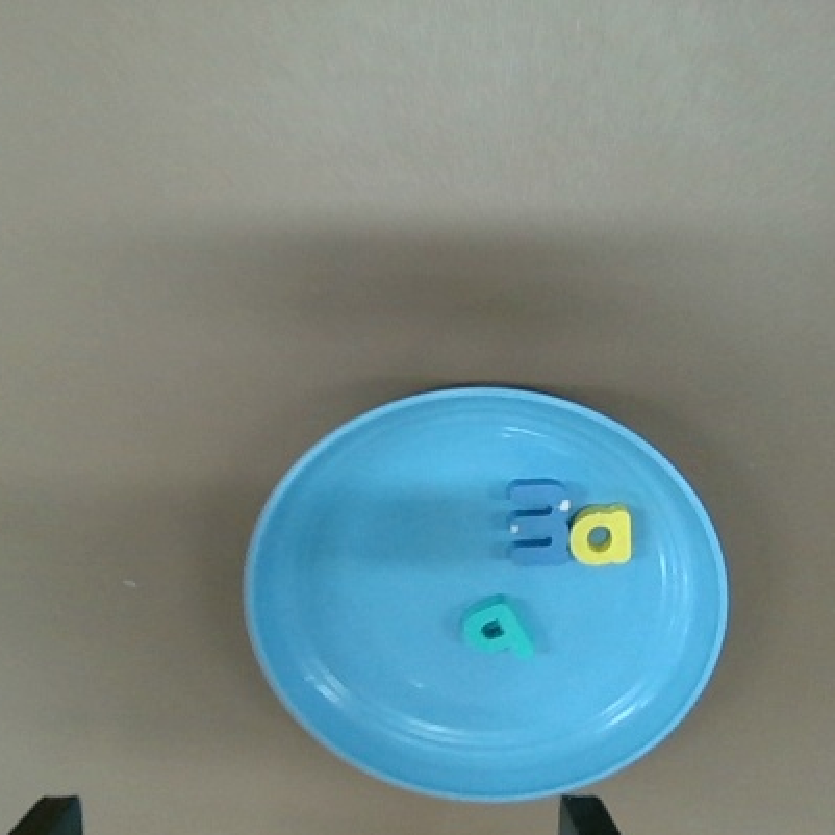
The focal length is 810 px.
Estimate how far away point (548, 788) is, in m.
0.367
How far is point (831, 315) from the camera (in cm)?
29.5
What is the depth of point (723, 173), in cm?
28.0
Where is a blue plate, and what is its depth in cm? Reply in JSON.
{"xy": [380, 540], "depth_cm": 34.6}
